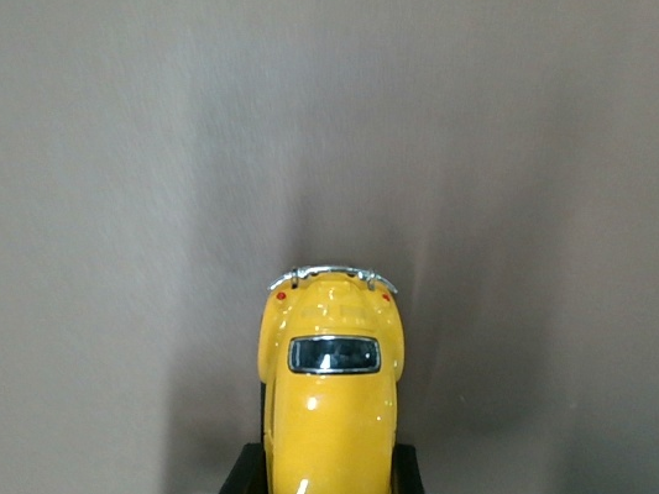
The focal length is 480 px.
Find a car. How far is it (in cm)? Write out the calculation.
Position in the image: (331, 337)
Opposite edges: (262, 423), (396, 424)
Span in pixels = √((396 - 262)² + (424 - 423)²) = 134 px
True span ≈ 4.0 cm
Distance from the camera = focal length · true span / span in pixels = 480 · 4.0 / 134 = 14.3 cm
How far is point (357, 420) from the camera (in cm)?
13.7
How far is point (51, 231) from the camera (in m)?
0.148
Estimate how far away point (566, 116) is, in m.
0.157
